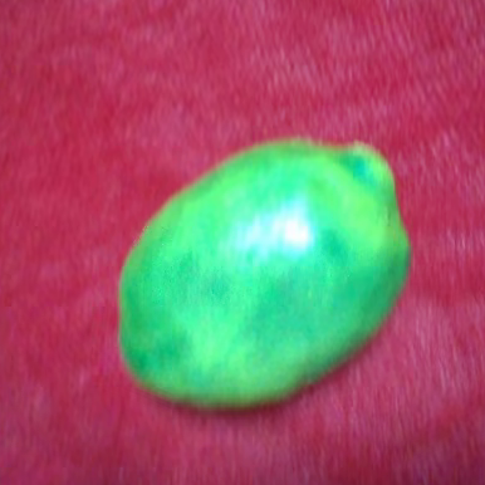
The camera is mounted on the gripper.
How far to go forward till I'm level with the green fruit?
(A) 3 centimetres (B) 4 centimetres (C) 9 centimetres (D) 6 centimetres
(D)
